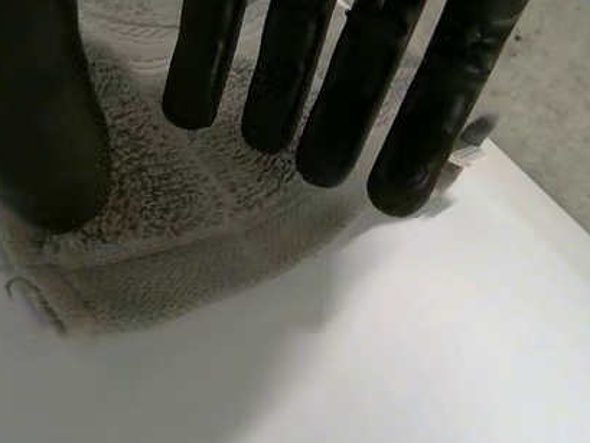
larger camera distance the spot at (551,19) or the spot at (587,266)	the spot at (551,19)
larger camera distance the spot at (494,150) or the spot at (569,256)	the spot at (494,150)
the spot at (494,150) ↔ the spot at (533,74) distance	76 mm
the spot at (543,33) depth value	513 mm
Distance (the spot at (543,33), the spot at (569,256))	214 mm
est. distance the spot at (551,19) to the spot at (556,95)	65 mm
